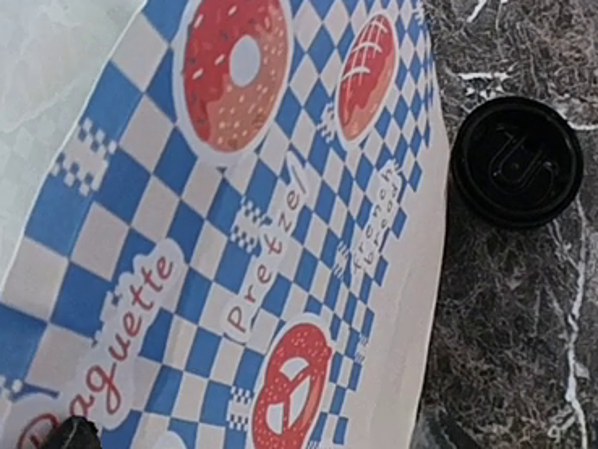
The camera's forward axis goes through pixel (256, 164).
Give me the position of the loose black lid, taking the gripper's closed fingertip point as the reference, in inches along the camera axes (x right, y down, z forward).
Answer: (6.8, -2.1, 9.9)
